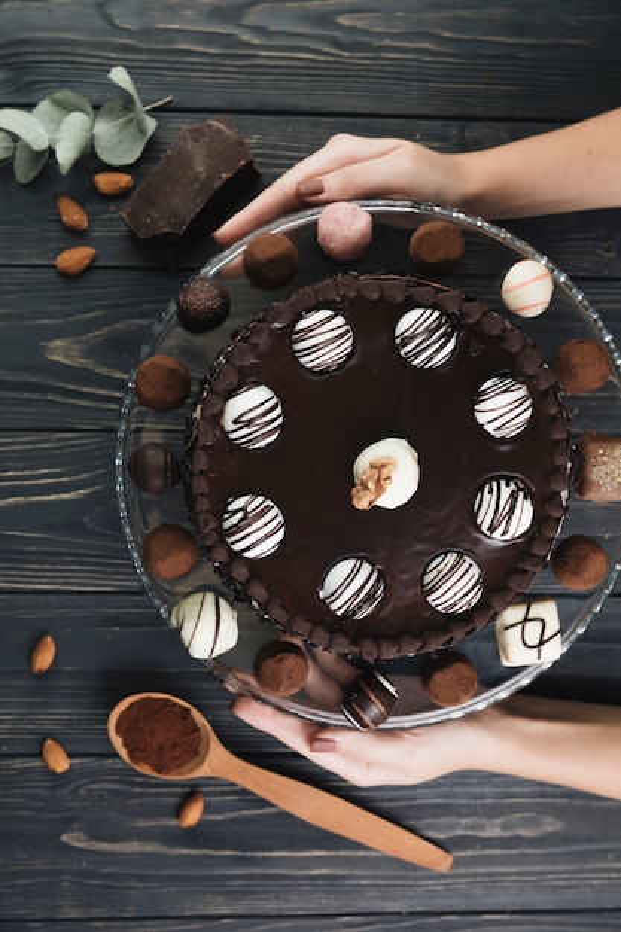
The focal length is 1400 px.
A ruler laid along the chocolate bar chunk seen at <191, 189> would read about 3.3 in.
In this image, the depth of the dark chocolate truffle seen at <370, 700> is roughly 30.5 in.
Edge to edge, the chocolate bar chunk seen at <191, 189> spans 2.0 in.
The white chocolate truffle seen at <398, 474> sits 27.8 in from the camera.
A gripper closing on the white chocolate truffle seen at <398, 474> needs an opening of about 1.3 in.
The physical length of the wooden spoon comes to roughly 9.0 in.
